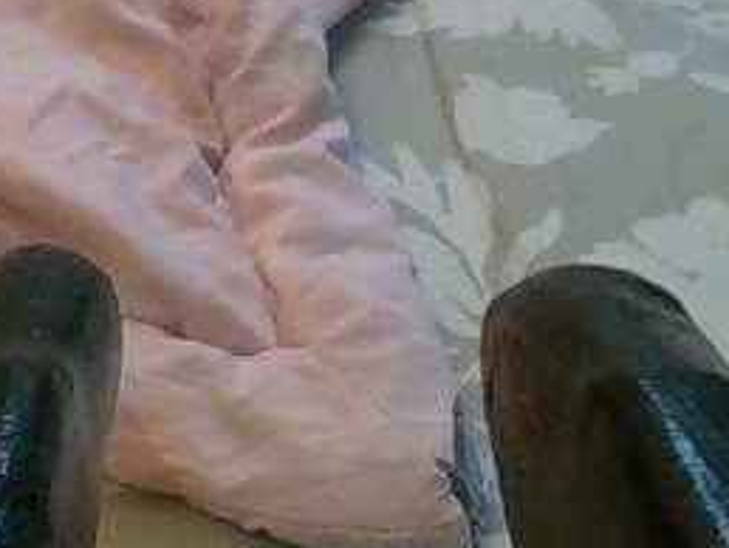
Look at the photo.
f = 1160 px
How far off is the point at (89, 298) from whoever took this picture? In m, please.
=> The point at (89, 298) sits about 0.095 metres away.
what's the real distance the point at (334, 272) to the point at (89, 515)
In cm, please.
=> Roughly 23.1 centimetres in a straight line.
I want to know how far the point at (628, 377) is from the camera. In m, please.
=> 0.078 metres.
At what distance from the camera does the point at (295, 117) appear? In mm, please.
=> 352 millimetres from the camera.
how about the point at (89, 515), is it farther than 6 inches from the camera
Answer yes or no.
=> No
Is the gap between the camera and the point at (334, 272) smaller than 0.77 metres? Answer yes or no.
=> Yes
